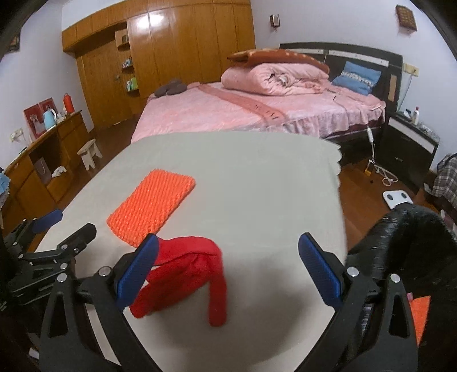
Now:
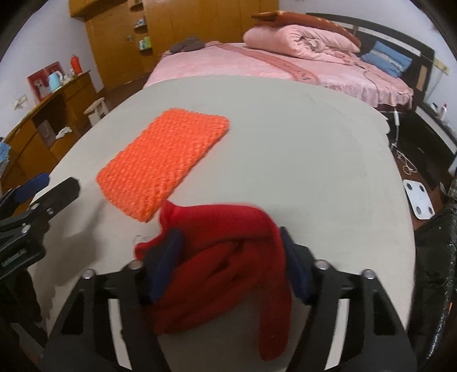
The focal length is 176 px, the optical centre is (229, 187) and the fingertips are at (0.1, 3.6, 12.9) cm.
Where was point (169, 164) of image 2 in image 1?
[156, 212]
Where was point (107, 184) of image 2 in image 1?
[116, 226]
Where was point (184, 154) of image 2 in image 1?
[165, 205]
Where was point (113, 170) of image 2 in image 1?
[119, 216]
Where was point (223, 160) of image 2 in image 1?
[190, 208]
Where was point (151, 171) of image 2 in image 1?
[144, 217]
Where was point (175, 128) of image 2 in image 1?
[158, 186]
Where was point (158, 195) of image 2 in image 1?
[150, 232]
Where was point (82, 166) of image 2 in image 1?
[92, 211]
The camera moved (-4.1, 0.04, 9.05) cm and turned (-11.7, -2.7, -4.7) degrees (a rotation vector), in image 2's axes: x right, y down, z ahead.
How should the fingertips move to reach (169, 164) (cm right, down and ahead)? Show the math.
In image 1: (156, 212)
Lens distortion: small
Without the rotation = (156, 212) rotated by (11.7, 2.7, 4.7) degrees = (166, 170)
Parallax in y = 170 - 164 = 6 px, too small to triangulate
Estimated depth: about 15.9 cm
Right of the camera: about -5.6 cm
Down from the camera: about -2.2 cm
Offset = (right, down, depth) - fingertips = (-5.6, -2.2, 15.9) - (0.1, 3.6, 12.9) = (-5.7, -5.8, 3.0) cm
Is that point where the fingertips would close? no
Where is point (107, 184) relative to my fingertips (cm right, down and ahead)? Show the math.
In image 1: (116, 226)
Lens distortion: too large to triangulate
Estimated depth: about 14.6 cm
Right of the camera: about -12.3 cm
Down from the camera: about -0.3 cm
Offset = (right, down, depth) - fingertips = (-12.3, -0.3, 14.6) - (0.1, 3.6, 12.9) = (-12.4, -3.9, 1.7) cm
Is that point where the fingertips would close? no
